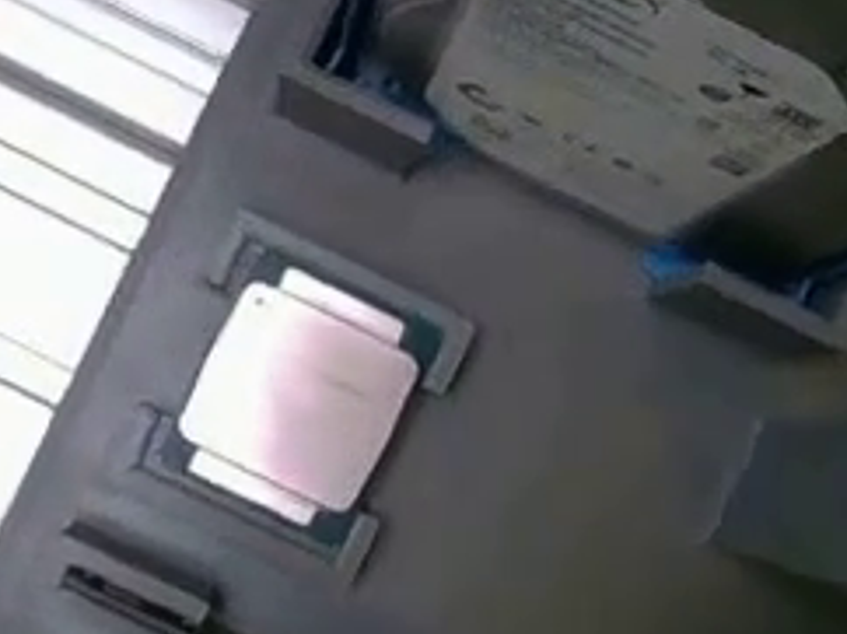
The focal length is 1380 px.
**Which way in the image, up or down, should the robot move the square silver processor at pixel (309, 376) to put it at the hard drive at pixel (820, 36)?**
Up

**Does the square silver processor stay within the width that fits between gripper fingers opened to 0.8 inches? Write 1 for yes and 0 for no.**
0

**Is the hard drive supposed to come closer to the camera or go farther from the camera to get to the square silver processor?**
Farther

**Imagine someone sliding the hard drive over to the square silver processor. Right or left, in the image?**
Left

